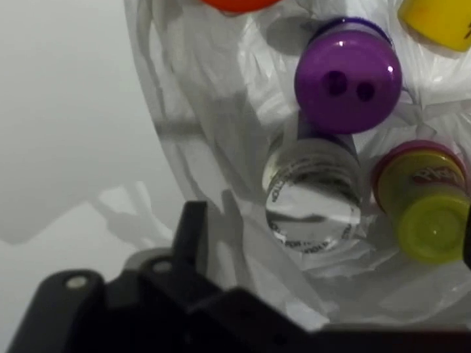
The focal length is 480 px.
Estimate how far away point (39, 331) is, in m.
0.09
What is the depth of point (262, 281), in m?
0.29
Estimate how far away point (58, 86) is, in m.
0.29
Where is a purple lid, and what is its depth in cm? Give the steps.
Pixel: (348, 75)
Edge pixels: (295, 91), (399, 64)
Size in pixels = √((399 − 295)² + (91 − 64)²) = 107 px
Real size ≈ 4.3 cm
Depth = focal length × real size ÷ size in pixels = 480 × 4.3 ÷ 107 = 19.3 cm
